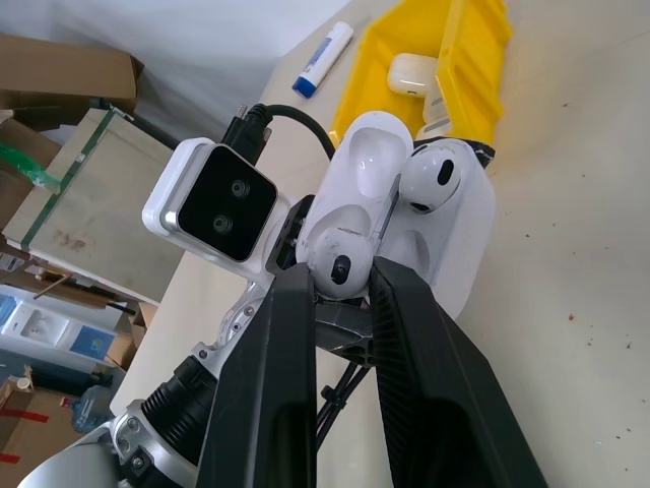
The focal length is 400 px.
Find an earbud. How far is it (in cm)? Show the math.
Location: (430, 180)
Endpoints: (405, 201), (454, 152)
Size in the image = √((454 − 405)² + (201 − 152)²) = 69 px
True size ≈ 1.8 cm
Distance = focal length × true size / size in the image = 400 × 1.8 / 69 = 10.4 cm
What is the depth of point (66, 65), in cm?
90.3
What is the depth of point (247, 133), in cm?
22.5
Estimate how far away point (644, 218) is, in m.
0.19
